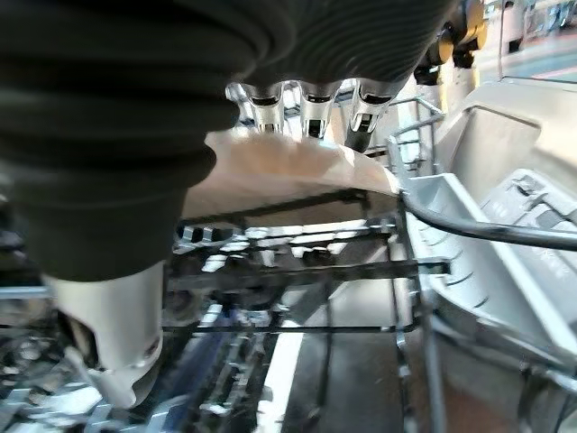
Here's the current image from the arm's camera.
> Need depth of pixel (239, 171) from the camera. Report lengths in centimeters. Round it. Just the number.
11
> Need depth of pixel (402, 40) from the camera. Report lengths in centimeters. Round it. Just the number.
8
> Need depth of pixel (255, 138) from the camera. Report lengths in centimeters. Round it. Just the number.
11
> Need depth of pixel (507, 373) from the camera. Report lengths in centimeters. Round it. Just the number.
16
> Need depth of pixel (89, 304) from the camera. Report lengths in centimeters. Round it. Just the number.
7
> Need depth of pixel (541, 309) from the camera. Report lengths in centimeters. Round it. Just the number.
16
